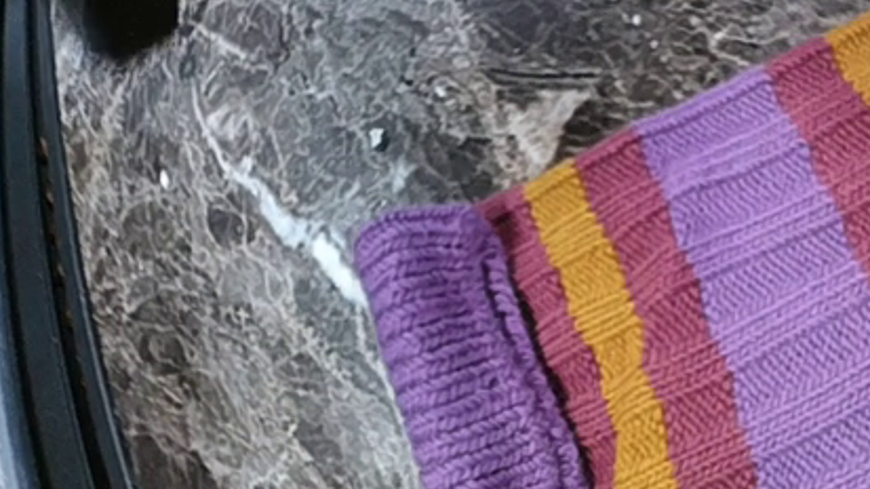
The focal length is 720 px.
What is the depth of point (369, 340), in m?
0.126
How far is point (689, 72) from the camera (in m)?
0.112
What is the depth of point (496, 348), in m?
0.099
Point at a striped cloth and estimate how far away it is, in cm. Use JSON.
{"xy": [818, 353], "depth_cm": 8.2}
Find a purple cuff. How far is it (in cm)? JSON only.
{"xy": [496, 450], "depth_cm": 9.2}
